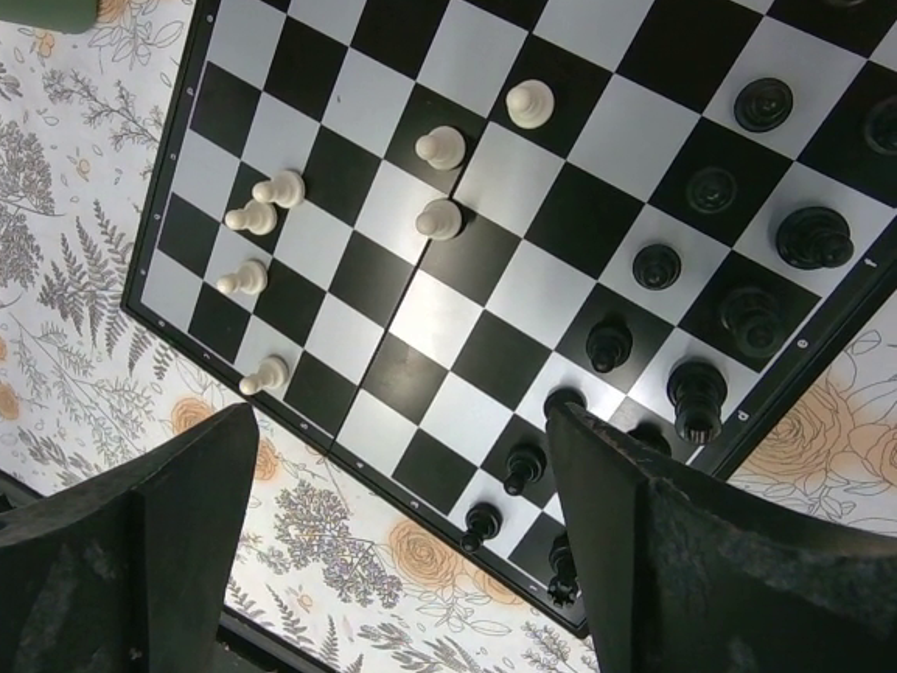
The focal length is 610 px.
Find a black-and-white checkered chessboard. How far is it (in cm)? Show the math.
Location: (425, 350)
Opposite edges: (129, 285), (865, 285)
Apparent span = 865 - 129 = 736 px
Actual span ≈ 31.7 cm
Depth = focal length * actual span / apparent span = 610 * 31.7 / 736 = 26.3 cm
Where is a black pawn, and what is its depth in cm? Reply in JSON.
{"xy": [484, 519], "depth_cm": 26.2}
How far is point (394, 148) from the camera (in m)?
0.24
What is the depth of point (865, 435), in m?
0.21
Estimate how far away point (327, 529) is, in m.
0.33
